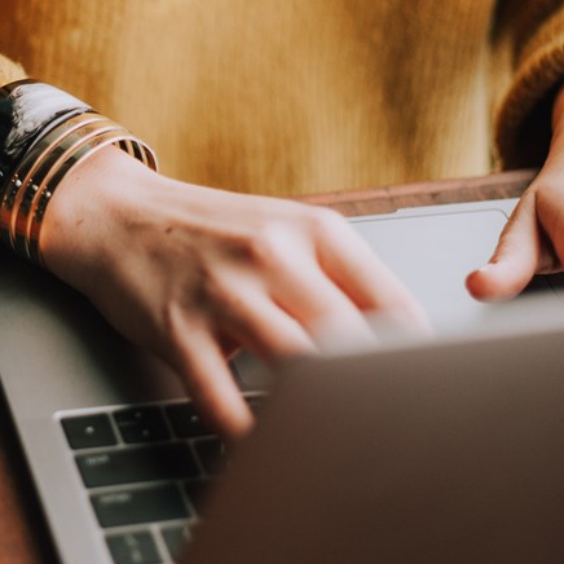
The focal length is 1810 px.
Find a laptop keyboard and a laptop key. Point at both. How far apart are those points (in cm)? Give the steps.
Laptop keyboard: pixel (146, 484), depth ≈ 65.2 cm
Laptop key: pixel (137, 465), depth ≈ 65.9 cm
Difference across the image ≈ 0.7 cm
Depth difference = 65.9 - 65.2 = 0.7 cm
Distance = √(difference across the image² + depth difference²) = √(0.7² + 0.7²) = 1.0 cm
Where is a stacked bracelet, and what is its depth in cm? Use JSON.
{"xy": [22, 159], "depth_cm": 74.9}
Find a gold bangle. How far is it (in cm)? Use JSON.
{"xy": [52, 171], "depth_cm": 74.4}
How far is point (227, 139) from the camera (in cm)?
105.1
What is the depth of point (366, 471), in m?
0.555
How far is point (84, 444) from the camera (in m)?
0.666
